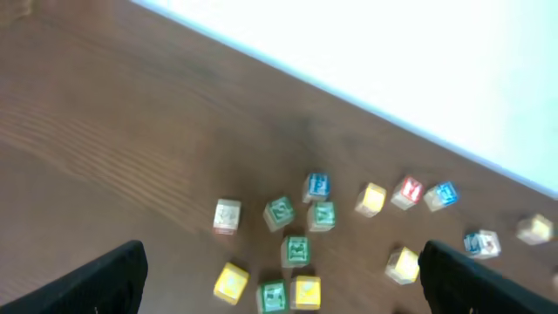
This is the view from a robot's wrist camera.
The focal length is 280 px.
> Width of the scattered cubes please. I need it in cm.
3.6cm
